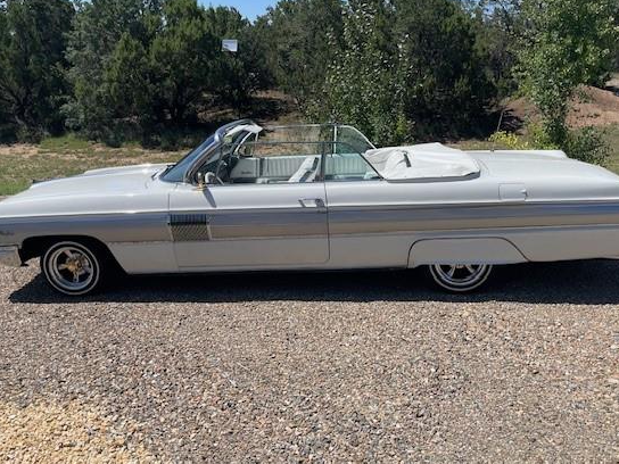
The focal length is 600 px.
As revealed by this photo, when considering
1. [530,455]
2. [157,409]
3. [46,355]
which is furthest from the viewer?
[46,355]

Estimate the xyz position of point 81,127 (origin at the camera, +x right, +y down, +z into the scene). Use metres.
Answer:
(-11.67, -5.33, 31.06)

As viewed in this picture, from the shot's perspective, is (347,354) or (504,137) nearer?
(347,354)

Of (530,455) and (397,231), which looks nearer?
(530,455)

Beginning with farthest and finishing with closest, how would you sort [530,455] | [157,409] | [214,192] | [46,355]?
[214,192] → [46,355] → [157,409] → [530,455]

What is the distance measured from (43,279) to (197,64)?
25.2 m

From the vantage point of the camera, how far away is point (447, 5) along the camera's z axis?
2822cm

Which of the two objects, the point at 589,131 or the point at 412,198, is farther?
the point at 589,131

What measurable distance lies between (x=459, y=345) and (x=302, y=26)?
2969 centimetres

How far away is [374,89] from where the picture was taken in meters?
10.5

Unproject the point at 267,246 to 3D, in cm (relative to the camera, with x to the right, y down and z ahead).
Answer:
(-33, 11, 482)

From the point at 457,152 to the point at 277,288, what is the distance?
6.58 ft

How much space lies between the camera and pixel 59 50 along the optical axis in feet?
112

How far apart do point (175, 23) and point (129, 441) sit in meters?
30.6

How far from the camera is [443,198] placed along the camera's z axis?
182 inches

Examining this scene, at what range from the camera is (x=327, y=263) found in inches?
191

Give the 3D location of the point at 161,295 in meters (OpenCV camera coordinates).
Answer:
(-1.27, 0.54, 5.17)

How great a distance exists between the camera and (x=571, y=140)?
30.2 feet

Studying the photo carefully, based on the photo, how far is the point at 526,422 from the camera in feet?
10.2

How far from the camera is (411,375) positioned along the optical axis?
11.9ft

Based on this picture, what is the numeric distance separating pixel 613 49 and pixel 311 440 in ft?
27.7

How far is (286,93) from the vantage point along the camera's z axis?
32760 millimetres

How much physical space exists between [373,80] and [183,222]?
6.74 metres
